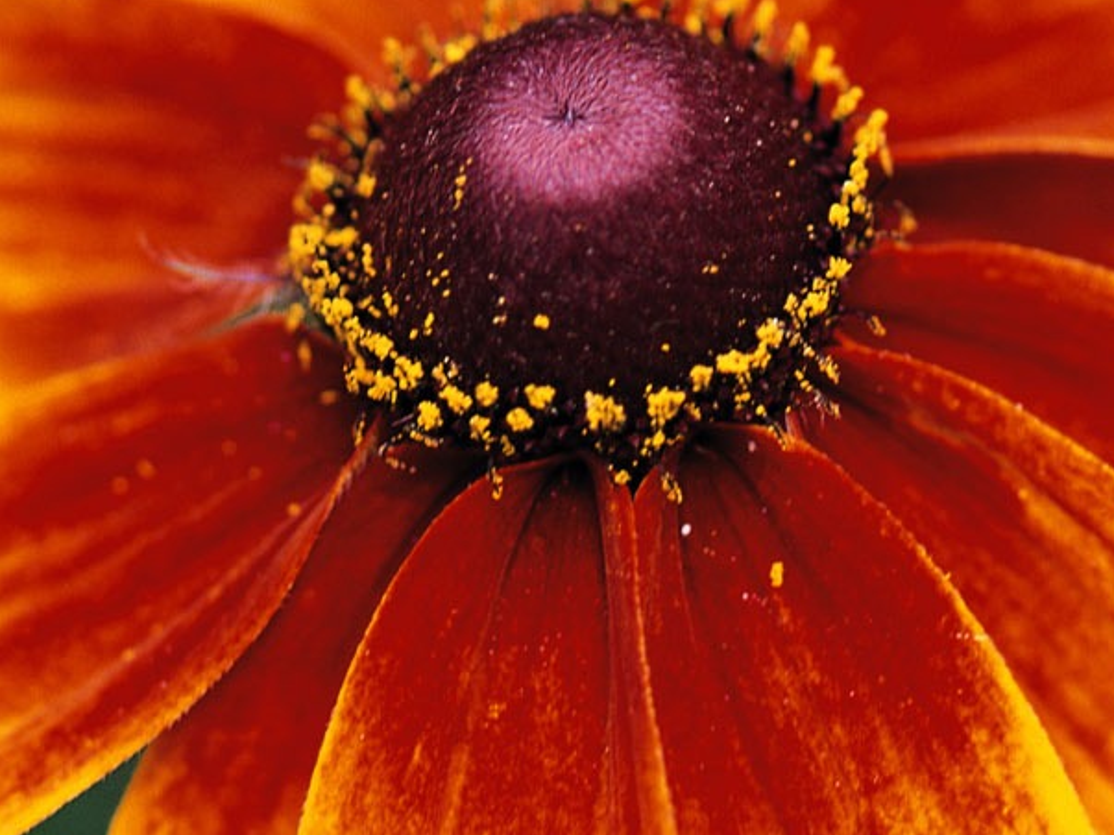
Looking at this photo, what's the depth of the yellow pollen ring at (560,407)? -> About 14.4 cm
Tell me how far it is between the yellow pollen ring at (560,407) and the flower disc at (590,233). -> About 0.6 cm
Determine whether pixel (492,699) is located at a distance greater than 30 cm from the camera. Return a boolean. -> False
Report the depth value at the flower disc at (590,233). -> About 14.2 cm
Give me the depth of pixel (106,484). -> About 14.7 cm
